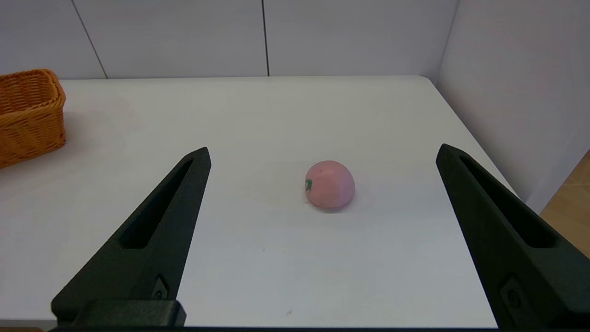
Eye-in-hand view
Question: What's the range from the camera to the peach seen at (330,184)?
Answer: 390 mm

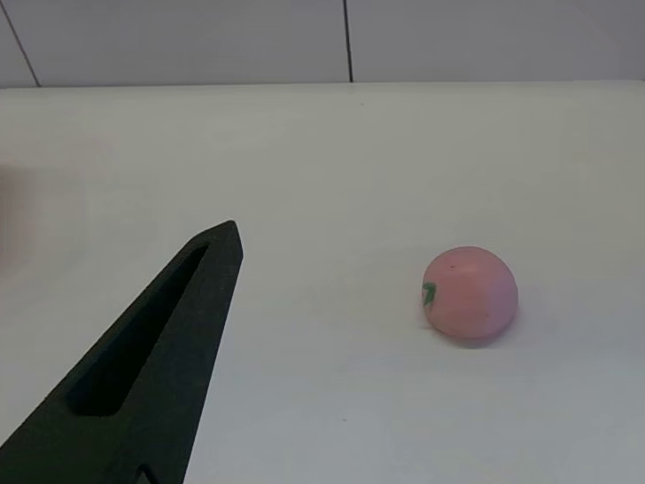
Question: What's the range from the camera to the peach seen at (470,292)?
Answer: 384 mm

